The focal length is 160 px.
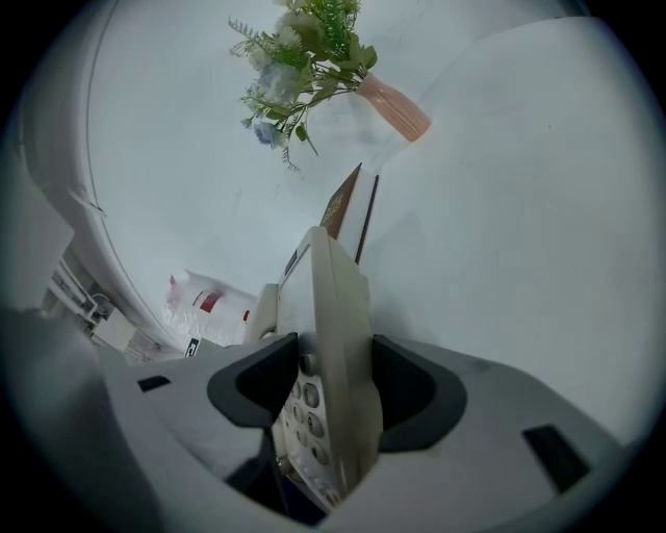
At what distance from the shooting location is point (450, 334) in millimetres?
87

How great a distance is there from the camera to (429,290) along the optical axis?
0.117 m

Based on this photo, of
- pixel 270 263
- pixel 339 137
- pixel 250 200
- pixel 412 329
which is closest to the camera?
pixel 412 329

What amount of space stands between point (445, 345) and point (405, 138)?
34.4 centimetres

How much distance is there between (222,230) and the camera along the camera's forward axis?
52.3 cm

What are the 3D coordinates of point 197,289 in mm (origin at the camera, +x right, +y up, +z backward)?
(-716, -146, -670)

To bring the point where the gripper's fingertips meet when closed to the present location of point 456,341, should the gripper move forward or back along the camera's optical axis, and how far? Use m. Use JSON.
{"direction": "back", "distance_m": 0.025}

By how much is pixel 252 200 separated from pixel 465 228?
52.9 centimetres

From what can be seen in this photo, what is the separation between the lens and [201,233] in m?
0.532

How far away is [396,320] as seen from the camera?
13.3cm

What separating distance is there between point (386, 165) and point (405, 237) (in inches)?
8.08

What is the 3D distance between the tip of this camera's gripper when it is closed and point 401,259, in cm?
11.0

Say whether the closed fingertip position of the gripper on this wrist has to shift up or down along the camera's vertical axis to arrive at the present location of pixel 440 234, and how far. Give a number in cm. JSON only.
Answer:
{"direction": "up", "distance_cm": 7.8}

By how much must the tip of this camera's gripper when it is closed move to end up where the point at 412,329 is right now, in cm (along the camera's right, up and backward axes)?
(7.2, -0.2, -0.8)

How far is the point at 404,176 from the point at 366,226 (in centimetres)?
9.8

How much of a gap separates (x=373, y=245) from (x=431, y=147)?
168 millimetres

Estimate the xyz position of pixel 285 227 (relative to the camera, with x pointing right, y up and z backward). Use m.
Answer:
(-0.162, 0.118, -0.515)

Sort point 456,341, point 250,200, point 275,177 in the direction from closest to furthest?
point 456,341 → point 275,177 → point 250,200

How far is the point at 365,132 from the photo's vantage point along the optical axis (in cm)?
32.0

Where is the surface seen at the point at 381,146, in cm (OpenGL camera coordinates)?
(12.3, 29.6, -34.0)

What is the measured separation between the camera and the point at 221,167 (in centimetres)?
37.0

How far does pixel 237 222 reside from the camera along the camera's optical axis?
501 millimetres

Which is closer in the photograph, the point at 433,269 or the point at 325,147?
the point at 433,269

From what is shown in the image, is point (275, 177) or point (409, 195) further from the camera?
point (275, 177)

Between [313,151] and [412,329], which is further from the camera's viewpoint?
[313,151]

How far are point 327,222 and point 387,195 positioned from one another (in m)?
0.128

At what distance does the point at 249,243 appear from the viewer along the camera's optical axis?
0.562 m
